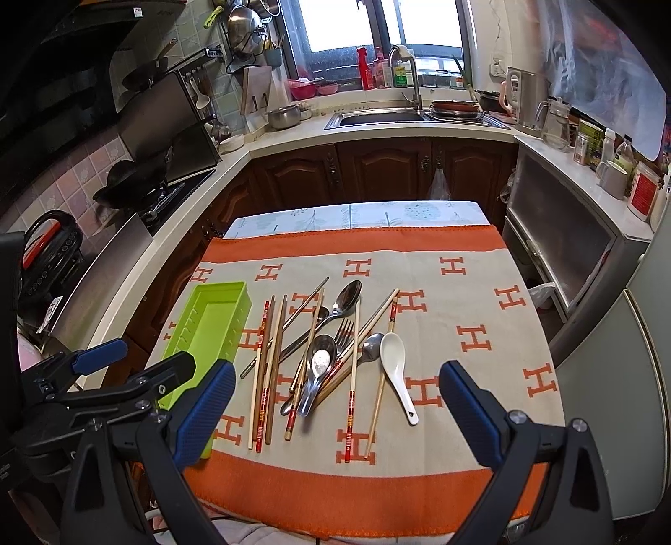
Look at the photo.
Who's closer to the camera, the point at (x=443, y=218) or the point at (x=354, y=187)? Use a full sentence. Comparing the point at (x=443, y=218) and the point at (x=354, y=187), the smaller distance from the camera belongs to the point at (x=443, y=218).
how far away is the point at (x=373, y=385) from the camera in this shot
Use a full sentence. The z-distance from the camera to the point at (x=373, y=385) is 31.4 centimeters.
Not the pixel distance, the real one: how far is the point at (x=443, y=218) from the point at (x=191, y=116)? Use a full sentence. The real-world distance between the point at (x=443, y=218) and the point at (x=191, y=116) is approximately 91.0 centimeters.
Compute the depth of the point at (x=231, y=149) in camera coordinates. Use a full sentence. The image puts the point at (x=231, y=149) at a depth of 95.7 centimeters.
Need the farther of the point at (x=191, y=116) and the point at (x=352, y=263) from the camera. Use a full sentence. Of the point at (x=191, y=116) and the point at (x=352, y=263), the more distant from the viewpoint is the point at (x=191, y=116).
